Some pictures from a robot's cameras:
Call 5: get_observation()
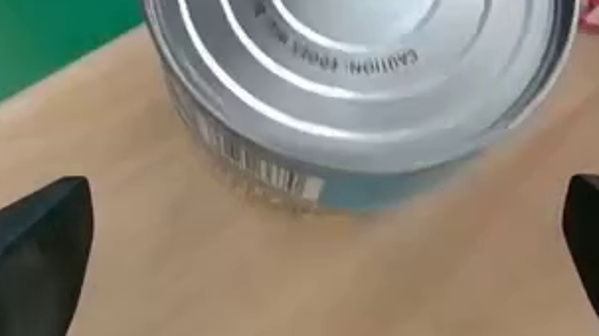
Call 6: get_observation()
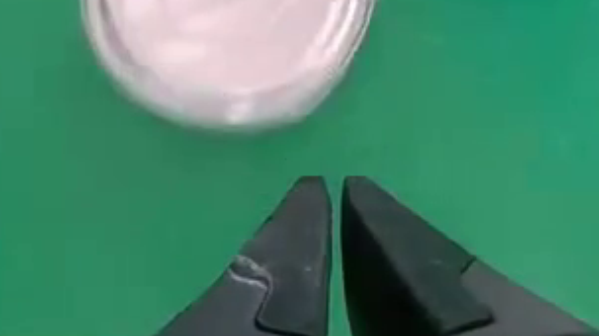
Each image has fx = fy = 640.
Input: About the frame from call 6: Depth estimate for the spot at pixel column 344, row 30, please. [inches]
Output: 8.4 in
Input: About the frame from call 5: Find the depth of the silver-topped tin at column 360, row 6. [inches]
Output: 4.8 in
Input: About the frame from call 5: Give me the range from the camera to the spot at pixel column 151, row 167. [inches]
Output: 7.0 in
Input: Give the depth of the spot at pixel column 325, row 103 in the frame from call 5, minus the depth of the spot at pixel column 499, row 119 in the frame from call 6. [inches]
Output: -3.6 in
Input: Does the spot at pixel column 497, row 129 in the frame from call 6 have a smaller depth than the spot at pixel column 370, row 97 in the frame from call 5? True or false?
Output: False
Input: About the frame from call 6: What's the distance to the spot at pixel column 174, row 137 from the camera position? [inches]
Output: 8.5 in
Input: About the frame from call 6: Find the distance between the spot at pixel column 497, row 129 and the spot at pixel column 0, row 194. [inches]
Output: 6.6 in
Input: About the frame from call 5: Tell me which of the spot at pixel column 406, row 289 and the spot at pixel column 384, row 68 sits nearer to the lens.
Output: The spot at pixel column 384, row 68
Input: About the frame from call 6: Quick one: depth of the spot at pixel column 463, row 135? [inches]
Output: 8.4 in
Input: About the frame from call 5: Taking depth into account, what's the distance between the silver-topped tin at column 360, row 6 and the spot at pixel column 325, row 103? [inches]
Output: 0.8 in
